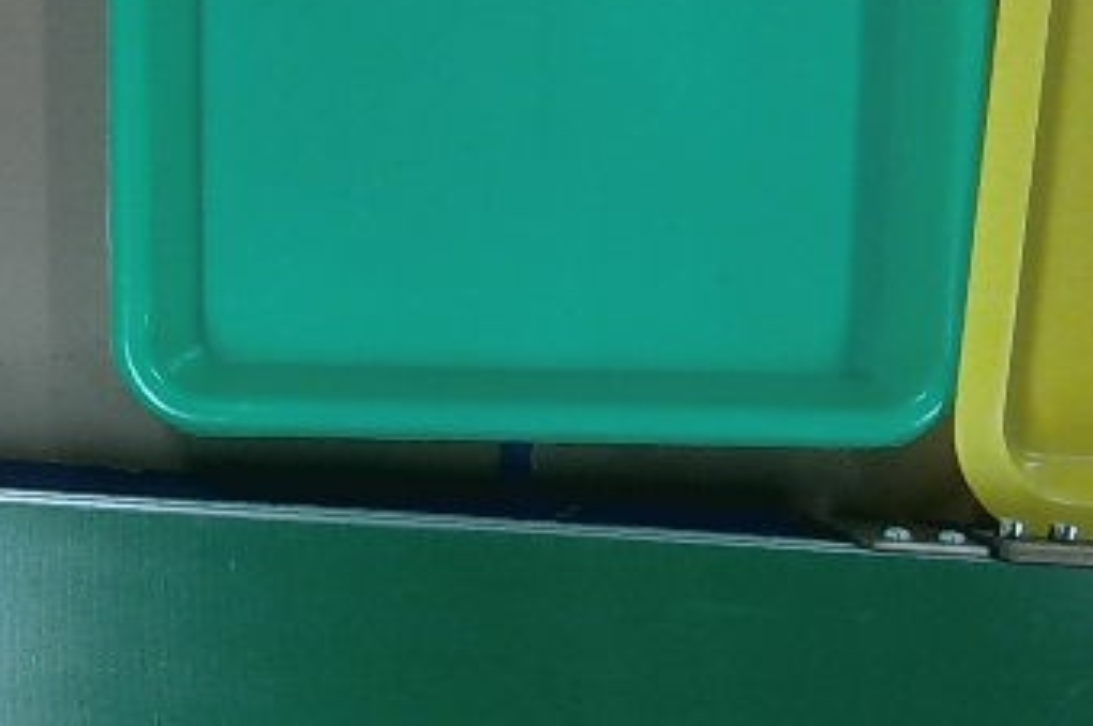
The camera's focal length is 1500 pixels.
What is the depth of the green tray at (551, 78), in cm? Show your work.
Actual size ≈ 24.9 cm
Opposite edges: (114, 97), (982, 97)
Apparent size = 982 - 114 = 868 px
Depth = focal length · actual size / apparent size = 1500 · 24.9 / 868 = 43.0 cm
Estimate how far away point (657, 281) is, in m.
0.459
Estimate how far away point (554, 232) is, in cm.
45.7
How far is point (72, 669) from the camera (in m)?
0.407
